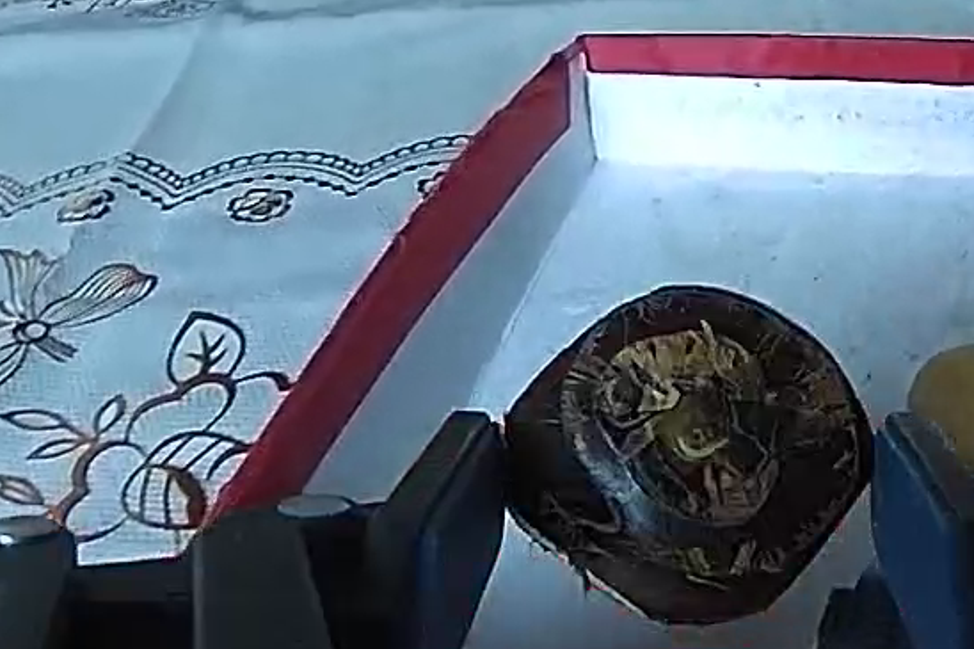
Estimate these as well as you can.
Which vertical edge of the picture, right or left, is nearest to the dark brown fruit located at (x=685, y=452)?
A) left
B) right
B
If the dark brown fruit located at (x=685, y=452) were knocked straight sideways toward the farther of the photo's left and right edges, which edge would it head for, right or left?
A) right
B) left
B
